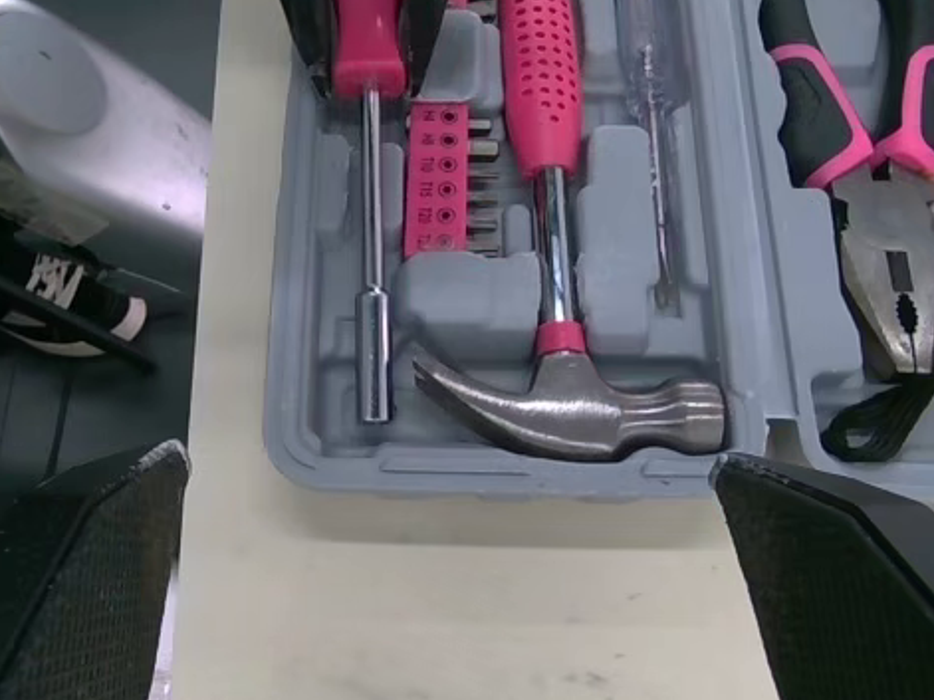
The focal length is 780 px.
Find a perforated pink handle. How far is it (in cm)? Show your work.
Pixel: (538, 28)
Edges: (504, 56), (575, 52)
Span in the image = sqrt((575 - 504)^2 + (56 - 52)^2) = 71 px
Physical span ≈ 2.0 cm
Depth = focal length * physical span / span in the image = 780 * 2.0 / 71 = 22.0 cm
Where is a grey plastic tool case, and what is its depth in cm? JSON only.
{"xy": [762, 326], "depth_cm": 18.9}
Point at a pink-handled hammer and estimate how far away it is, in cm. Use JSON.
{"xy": [574, 419], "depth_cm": 18.5}
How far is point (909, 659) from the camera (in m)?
0.064
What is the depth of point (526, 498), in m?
0.178
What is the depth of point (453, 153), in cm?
20.7
